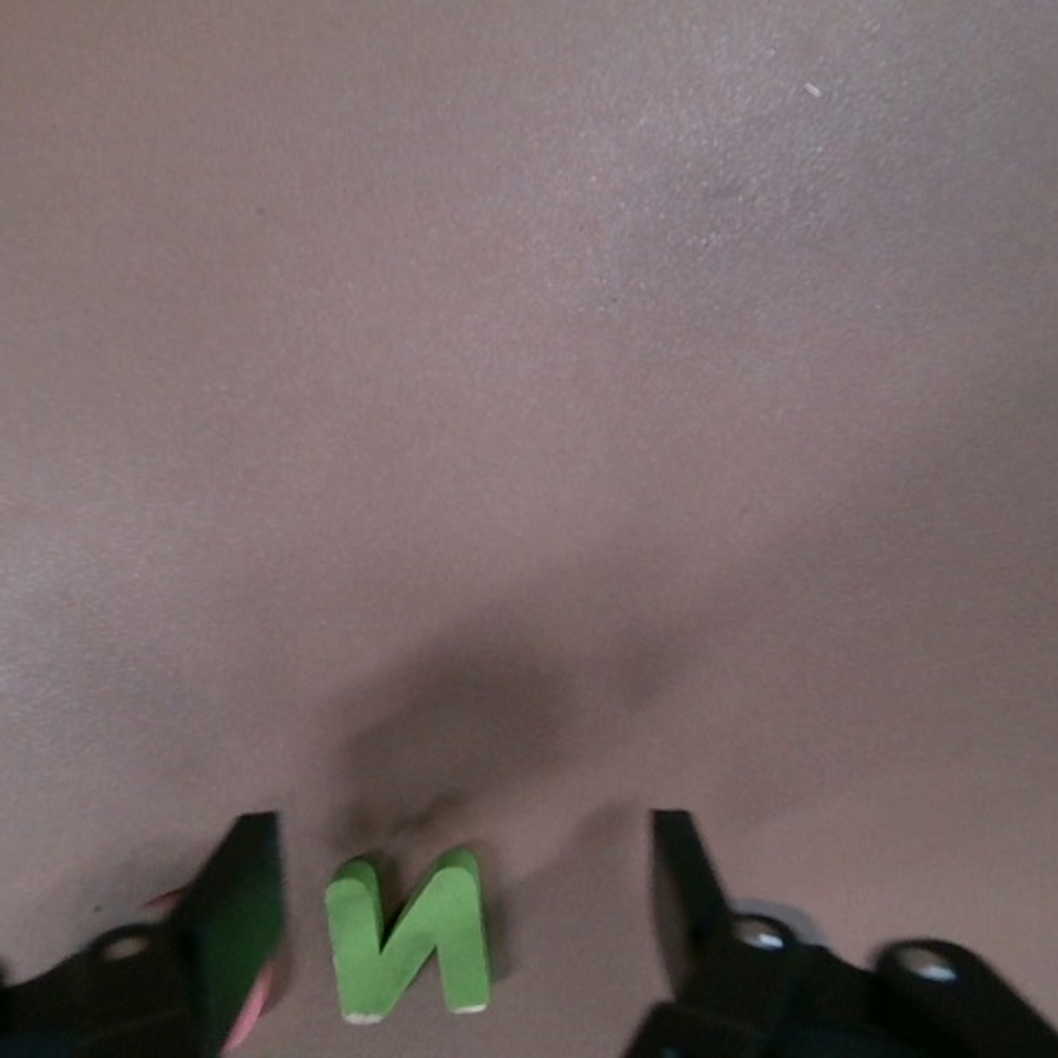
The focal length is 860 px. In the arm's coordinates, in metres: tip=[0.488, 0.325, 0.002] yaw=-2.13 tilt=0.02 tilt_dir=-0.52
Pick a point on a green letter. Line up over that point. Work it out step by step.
Green letter: pixel (375, 968)
Spot straight below the gripper: (467, 823)
Offset right in the picture ≈ -0.018 m
Offset up in the picture ≈ -0.028 m
Picture right, in the arm's axes = (cos(yaw), sin(yaw)) = (cos(-2.13), sin(-2.13)) = (-0.531, -0.848)
Picture up, in the arm's axes = (-sin(yaw), cos(yaw)) = (0.848, -0.531)
Move = offset right * picture right + offset up * picture up = -0.018 * (-0.531, -0.848) + (-0.028) * (0.848, -0.531) = (-0.014, 0.030) m
Goal = tip + move = (0.488, 0.325) + (-0.014, 0.030) = (0.474, 0.355) m
Distance to move = sqrt((-0.014)^2 + 0.030^2) = 0.033 m
Already lined up (within 0.02 m)? 0.033 >= 0.02, so no
